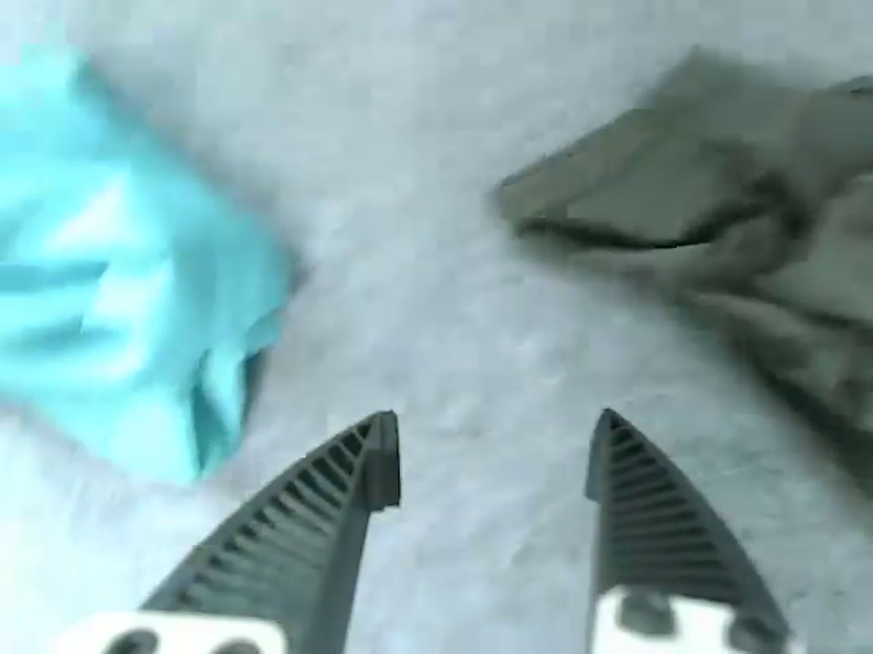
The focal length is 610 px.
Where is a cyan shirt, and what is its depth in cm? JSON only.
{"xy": [122, 273], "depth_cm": 22.0}
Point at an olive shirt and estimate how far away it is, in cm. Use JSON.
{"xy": [709, 206], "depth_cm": 26.3}
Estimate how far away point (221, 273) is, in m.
0.225
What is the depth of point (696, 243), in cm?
26.4
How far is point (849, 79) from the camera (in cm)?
25.8
